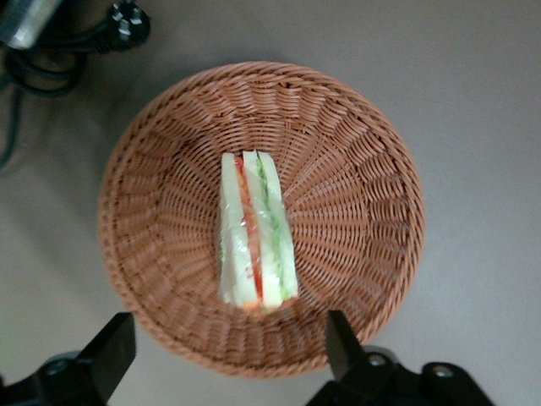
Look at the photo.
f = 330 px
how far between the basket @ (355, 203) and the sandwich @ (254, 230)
4.8in
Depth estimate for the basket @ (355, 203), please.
12.9in
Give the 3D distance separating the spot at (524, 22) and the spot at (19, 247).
22.2in
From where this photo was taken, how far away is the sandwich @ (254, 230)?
10.2in
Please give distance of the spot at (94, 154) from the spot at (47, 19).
5.2in
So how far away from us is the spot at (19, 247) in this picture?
14.3in
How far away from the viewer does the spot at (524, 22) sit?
12.0in
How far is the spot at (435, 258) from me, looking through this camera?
13.8in
